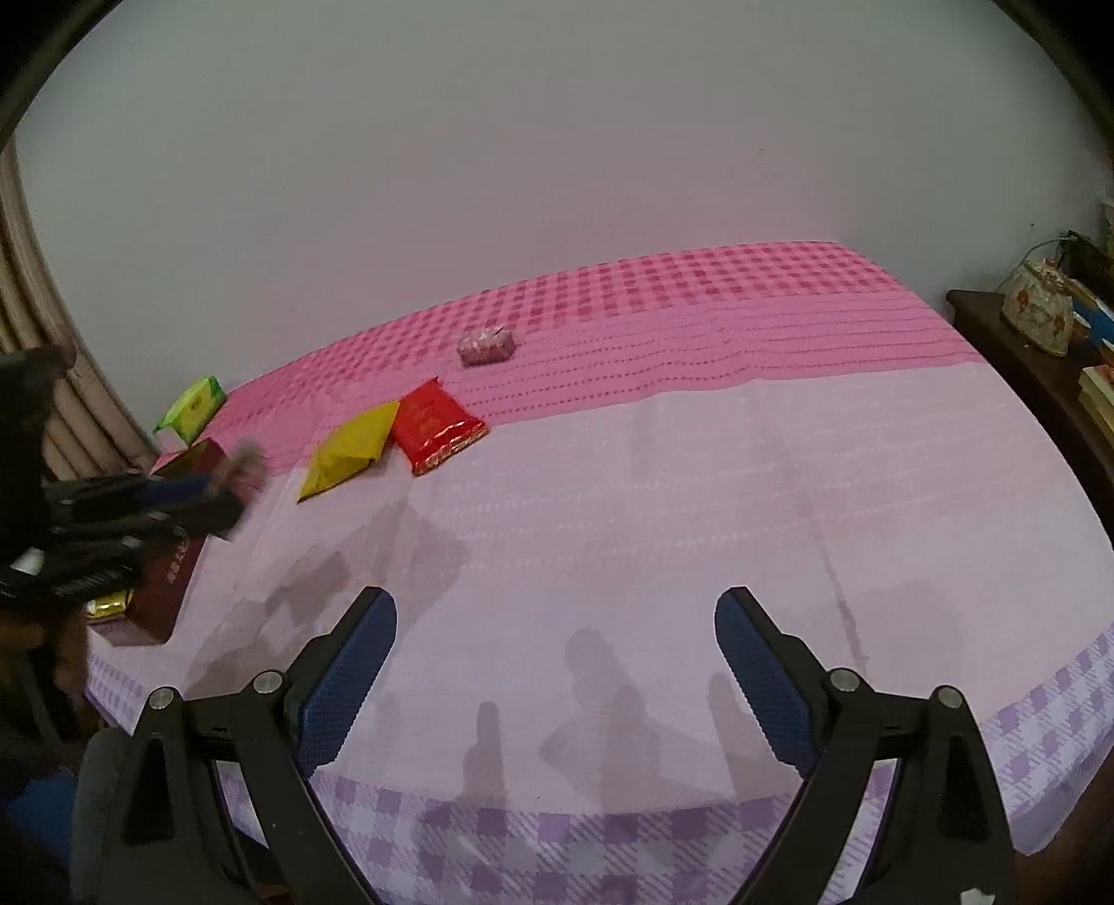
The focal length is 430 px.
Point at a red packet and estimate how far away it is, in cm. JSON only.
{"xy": [431, 429], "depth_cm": 30.3}
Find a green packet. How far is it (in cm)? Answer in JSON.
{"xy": [202, 400], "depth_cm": 55.1}
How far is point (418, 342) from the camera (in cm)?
45.8
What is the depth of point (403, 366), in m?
0.425
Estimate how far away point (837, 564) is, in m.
0.166
